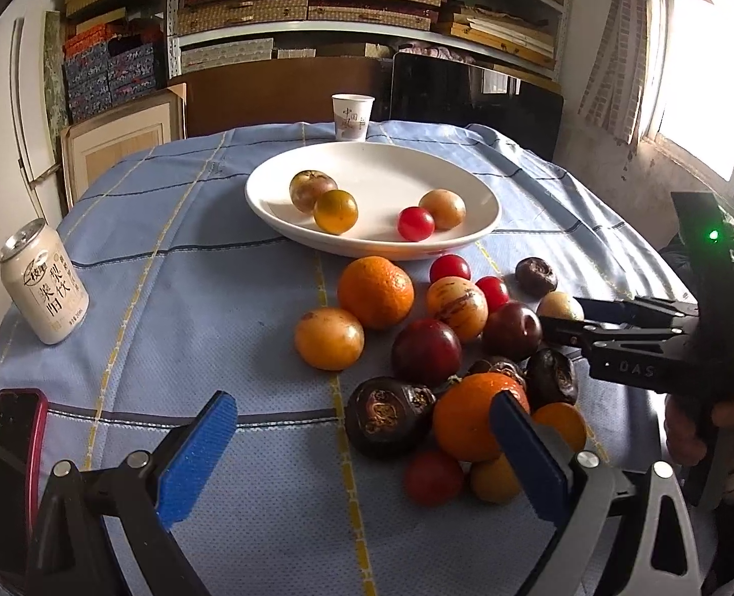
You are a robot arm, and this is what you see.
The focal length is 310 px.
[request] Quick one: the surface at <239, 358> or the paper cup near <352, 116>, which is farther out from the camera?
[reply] I'd go with the paper cup near <352, 116>.
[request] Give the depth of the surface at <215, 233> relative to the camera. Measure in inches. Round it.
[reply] The camera is 11 inches from the surface at <215, 233>.
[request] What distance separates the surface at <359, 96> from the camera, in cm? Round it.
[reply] 48 centimeters.
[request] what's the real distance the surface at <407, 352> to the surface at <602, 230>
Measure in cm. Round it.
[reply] The distance is about 40 centimeters.
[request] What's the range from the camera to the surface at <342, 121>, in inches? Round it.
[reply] Close to 18 inches.
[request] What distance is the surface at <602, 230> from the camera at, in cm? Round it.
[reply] It's about 36 centimeters away.
